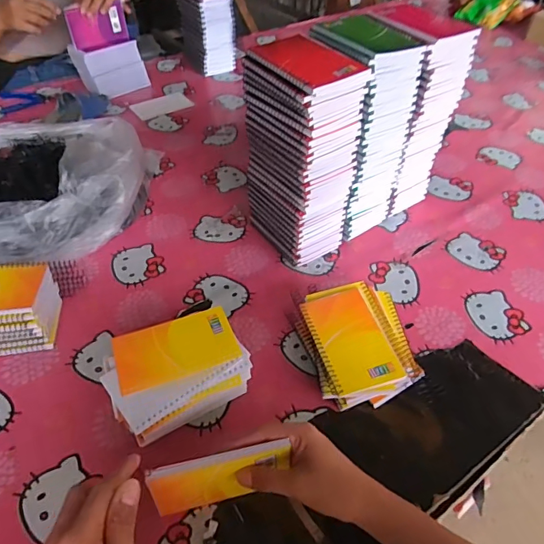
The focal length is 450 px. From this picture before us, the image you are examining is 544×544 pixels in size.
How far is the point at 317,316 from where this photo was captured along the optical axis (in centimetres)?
55.1

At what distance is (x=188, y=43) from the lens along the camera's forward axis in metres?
1.196

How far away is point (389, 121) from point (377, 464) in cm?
42.7

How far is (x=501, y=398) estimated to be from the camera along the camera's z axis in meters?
0.536

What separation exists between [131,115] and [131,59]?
6.35 inches

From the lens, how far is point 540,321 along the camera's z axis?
60.6 cm

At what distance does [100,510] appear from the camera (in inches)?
13.13

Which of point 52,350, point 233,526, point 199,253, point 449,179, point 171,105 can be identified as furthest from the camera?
point 171,105

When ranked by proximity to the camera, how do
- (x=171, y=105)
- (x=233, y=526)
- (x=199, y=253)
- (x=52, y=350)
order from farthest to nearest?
(x=171, y=105)
(x=199, y=253)
(x=52, y=350)
(x=233, y=526)

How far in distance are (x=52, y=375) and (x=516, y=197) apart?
801 mm

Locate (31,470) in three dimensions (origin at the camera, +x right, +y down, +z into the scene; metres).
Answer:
(-0.252, 0.208, 0.469)

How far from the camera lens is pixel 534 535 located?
48.68 inches

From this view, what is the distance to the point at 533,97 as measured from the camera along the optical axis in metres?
1.095

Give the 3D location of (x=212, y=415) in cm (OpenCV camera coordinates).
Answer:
(-6.9, 16.4, 51.3)

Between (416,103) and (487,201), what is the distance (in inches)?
11.46

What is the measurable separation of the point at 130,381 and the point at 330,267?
1.116 ft

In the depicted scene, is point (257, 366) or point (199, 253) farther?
point (199, 253)

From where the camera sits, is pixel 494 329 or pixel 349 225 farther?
pixel 349 225

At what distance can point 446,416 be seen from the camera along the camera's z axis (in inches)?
20.16

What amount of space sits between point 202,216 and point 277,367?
323 mm

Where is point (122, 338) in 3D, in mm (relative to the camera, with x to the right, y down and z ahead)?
(-171, 75, 510)

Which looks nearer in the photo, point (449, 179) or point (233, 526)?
point (233, 526)

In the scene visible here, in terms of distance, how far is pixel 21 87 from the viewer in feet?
3.677
